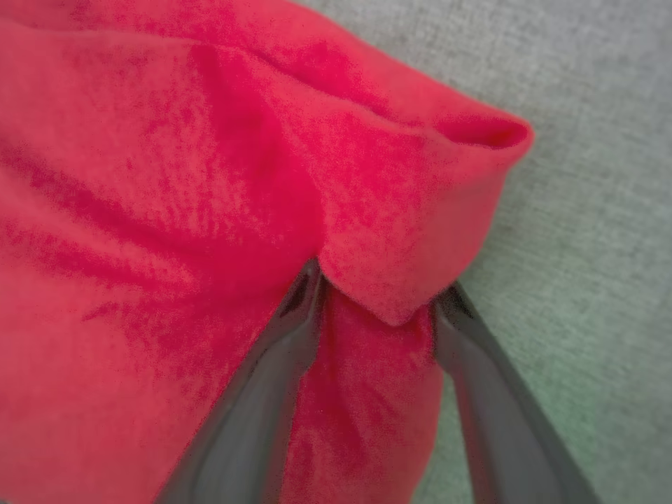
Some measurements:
Which is nearer to the camera, would you say: the garment at column 132, row 210 or the spot at pixel column 290, row 311?
=> the spot at pixel column 290, row 311
which is deeper the spot at pixel column 577, row 61 or the spot at pixel column 183, row 165
=> the spot at pixel column 183, row 165
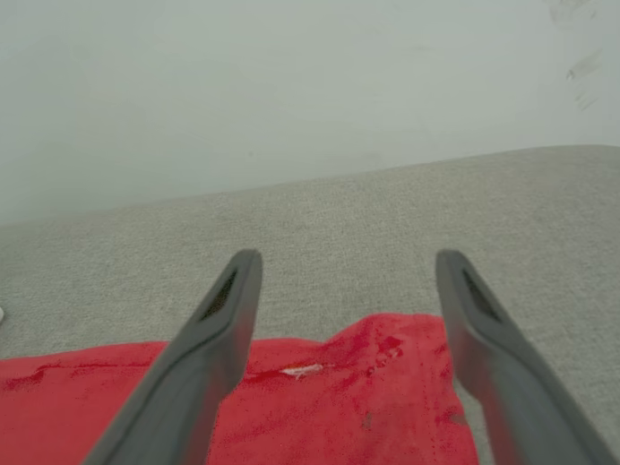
Which is nearer to the camera, would you say: the pale wall at column 219, row 54 or the spot at pixel column 102, row 263?
=> the spot at pixel column 102, row 263
which is deeper the spot at pixel column 335, row 126 or the spot at pixel column 362, row 180
=> the spot at pixel column 335, row 126
